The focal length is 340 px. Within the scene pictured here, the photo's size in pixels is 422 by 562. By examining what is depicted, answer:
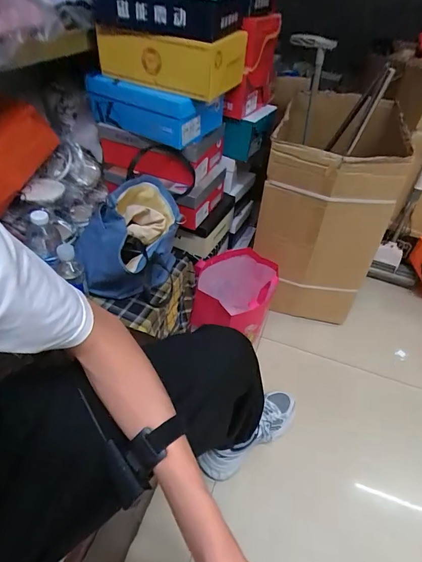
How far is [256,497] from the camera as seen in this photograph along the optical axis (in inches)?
34.47

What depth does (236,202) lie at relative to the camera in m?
1.207

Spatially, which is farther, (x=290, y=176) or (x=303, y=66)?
(x=303, y=66)

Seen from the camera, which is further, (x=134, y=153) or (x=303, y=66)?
(x=303, y=66)

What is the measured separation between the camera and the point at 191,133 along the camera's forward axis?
0.891 metres

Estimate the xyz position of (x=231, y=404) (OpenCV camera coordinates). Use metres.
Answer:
(0.031, 0.184, 0.505)

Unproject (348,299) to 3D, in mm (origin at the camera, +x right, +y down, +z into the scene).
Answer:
(460, 64, 1141)

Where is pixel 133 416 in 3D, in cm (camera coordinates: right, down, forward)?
(-8.2, 14.4, 35.9)

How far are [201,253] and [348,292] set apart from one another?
0.503 meters

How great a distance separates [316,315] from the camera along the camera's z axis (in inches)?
48.10

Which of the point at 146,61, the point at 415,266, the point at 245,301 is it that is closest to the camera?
the point at 146,61

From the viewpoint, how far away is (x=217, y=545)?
0.303 m

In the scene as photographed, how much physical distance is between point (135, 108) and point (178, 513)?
91.0cm

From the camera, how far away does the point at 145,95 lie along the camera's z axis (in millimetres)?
863

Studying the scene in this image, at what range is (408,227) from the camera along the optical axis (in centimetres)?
128.0

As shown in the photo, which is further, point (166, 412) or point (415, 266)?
point (415, 266)

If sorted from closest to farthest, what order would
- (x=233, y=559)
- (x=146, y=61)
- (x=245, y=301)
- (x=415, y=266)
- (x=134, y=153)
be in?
(x=233, y=559) < (x=146, y=61) < (x=134, y=153) < (x=245, y=301) < (x=415, y=266)

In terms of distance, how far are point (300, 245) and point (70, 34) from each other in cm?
82.4

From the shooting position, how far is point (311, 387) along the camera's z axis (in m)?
1.093

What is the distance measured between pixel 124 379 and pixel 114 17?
87.6 cm

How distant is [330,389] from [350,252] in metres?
0.437

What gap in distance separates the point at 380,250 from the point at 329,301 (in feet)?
1.254

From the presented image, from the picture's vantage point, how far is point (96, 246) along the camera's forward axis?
818 millimetres
